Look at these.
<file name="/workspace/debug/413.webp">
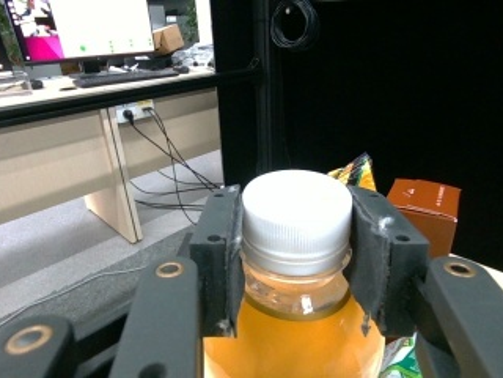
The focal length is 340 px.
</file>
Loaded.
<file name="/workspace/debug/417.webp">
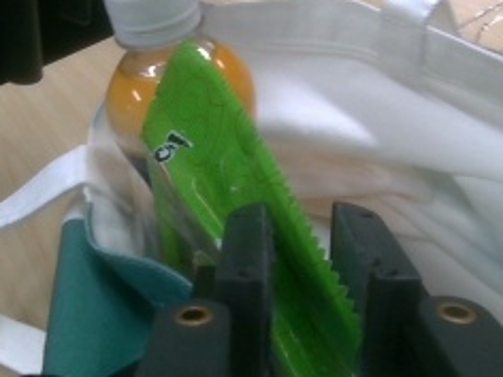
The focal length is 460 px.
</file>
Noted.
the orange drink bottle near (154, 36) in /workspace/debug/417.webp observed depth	16 cm.
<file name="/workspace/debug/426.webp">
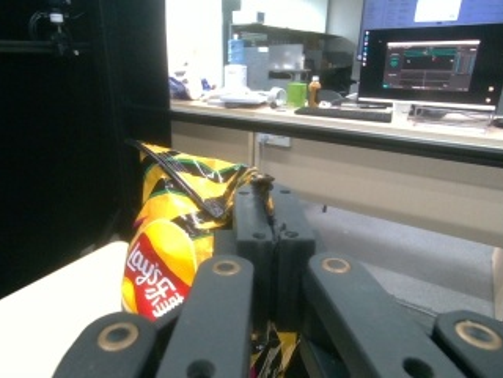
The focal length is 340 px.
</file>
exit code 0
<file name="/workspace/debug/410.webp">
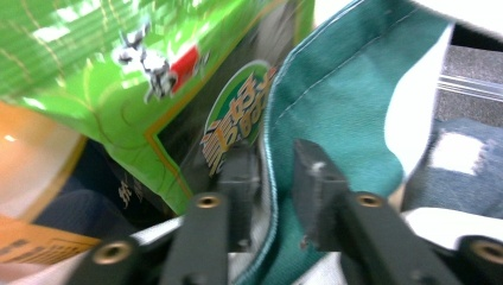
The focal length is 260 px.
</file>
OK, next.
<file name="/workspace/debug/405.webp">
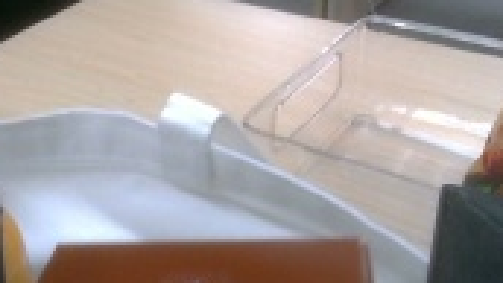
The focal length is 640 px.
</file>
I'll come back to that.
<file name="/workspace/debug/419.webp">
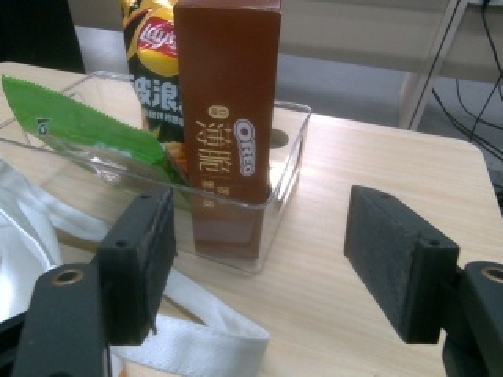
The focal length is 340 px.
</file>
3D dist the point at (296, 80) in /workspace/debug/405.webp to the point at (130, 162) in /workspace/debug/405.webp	14 cm.
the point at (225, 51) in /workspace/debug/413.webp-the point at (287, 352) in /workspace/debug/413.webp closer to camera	The point at (287, 352) in /workspace/debug/413.webp.
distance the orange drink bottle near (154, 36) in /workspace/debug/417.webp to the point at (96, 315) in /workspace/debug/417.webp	10 cm.
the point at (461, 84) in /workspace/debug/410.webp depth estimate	104 cm.
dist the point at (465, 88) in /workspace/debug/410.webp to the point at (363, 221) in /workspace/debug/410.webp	130 cm.
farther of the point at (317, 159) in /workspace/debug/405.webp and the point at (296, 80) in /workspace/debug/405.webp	The point at (296, 80) in /workspace/debug/405.webp.
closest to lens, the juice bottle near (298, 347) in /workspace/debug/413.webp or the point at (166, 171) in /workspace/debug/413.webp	The juice bottle near (298, 347) in /workspace/debug/413.webp.
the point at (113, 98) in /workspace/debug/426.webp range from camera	140 cm.
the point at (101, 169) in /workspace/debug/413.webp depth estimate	148 cm.
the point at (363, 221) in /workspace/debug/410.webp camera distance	6 cm.
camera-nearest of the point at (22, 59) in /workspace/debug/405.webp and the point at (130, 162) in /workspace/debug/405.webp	The point at (130, 162) in /workspace/debug/405.webp.
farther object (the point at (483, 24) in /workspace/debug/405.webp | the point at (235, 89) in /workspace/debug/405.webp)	The point at (483, 24) in /workspace/debug/405.webp.
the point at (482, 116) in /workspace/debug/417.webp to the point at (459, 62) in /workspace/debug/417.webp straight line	3 cm.
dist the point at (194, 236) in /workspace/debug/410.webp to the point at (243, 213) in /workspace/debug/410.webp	2 cm.
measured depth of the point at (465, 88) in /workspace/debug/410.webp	103 cm.
